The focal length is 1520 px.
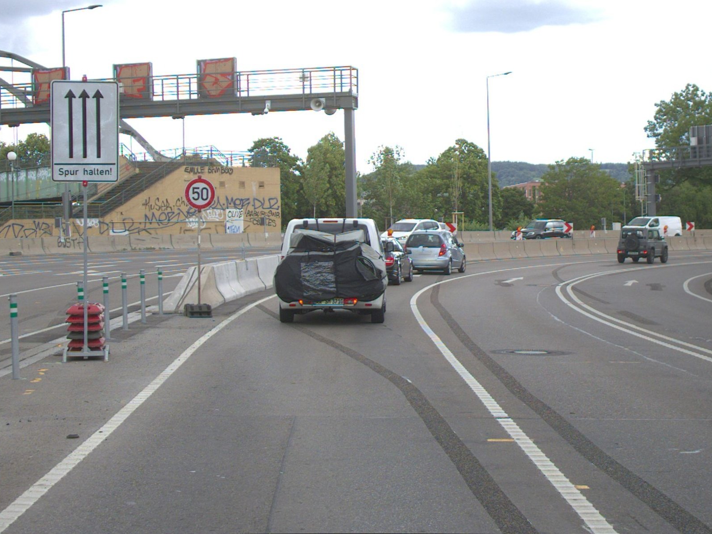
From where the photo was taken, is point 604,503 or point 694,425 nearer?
point 604,503

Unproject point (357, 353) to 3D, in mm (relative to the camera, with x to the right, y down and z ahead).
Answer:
(18, 1167, 20686)

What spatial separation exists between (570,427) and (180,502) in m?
4.74

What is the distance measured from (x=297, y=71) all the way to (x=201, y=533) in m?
49.8

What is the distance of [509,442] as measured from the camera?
39.3ft

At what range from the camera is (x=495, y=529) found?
836 cm

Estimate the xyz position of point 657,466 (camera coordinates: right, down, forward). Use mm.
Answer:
(2122, 1396, 10748)

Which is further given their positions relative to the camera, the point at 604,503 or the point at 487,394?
the point at 487,394

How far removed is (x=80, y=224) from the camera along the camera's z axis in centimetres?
7992

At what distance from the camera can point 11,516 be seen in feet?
28.1

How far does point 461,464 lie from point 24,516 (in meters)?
3.31

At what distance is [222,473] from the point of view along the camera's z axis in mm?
10216

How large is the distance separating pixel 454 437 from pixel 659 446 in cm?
162

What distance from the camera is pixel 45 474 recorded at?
1013 centimetres

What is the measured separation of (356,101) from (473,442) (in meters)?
45.2

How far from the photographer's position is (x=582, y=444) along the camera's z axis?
1200 centimetres

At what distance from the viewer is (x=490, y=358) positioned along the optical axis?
65.8ft

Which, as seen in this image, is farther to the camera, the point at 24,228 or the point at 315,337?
the point at 24,228

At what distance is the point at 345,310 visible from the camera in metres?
24.8

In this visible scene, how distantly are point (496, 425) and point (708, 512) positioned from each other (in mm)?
4235

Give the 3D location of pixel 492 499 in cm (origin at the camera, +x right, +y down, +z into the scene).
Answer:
(84, 142, 938)

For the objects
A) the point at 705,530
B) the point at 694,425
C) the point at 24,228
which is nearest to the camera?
the point at 705,530

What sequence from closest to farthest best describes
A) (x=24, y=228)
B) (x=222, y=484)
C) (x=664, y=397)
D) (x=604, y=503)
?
(x=604, y=503)
(x=222, y=484)
(x=664, y=397)
(x=24, y=228)
